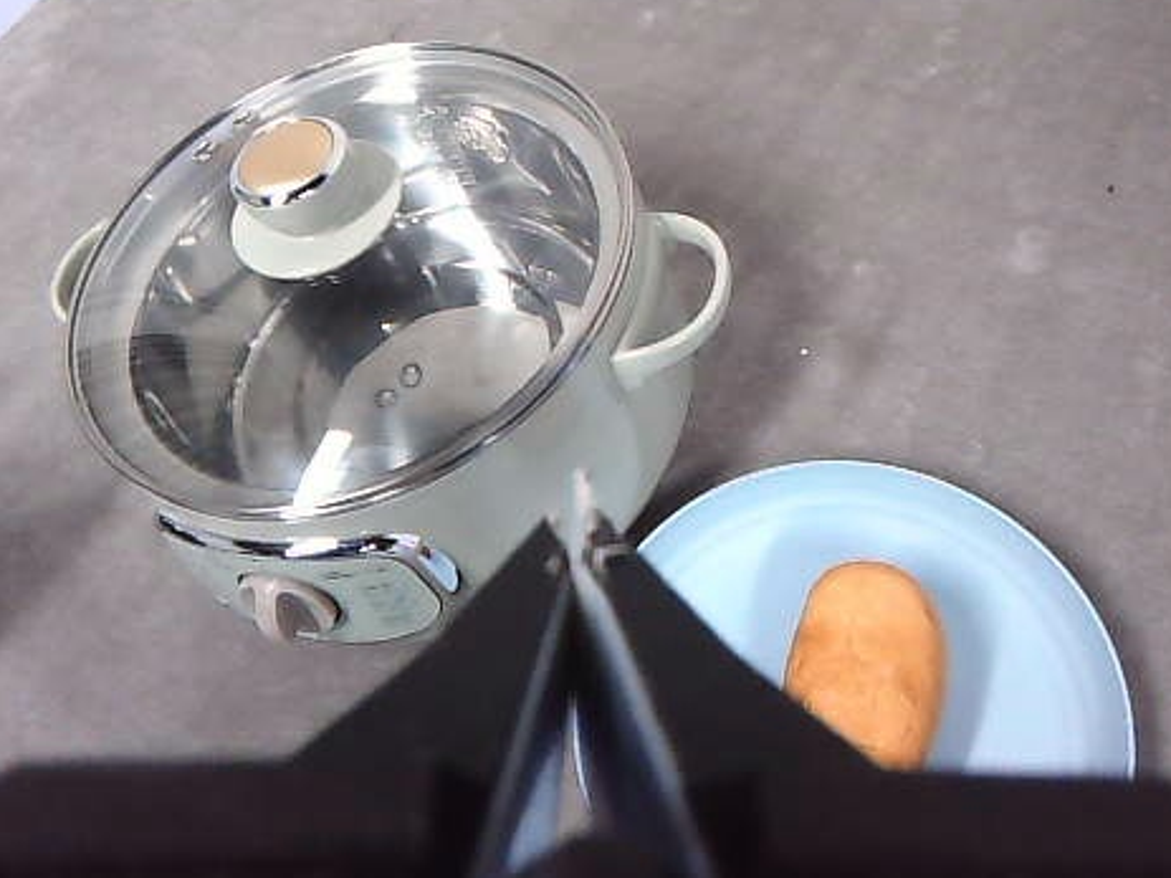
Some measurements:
Question: Not the pixel distance, the real one: how far is the knob seen at (289, 605) from the lid seen at (279, 302)?
Answer: About 17 cm apart.

Question: Can you estimate how wide the lid actually is?
Answer: roughly 24 cm

Question: Is the plate or is the lid the farther one from the camera?
Answer: Farther: the lid

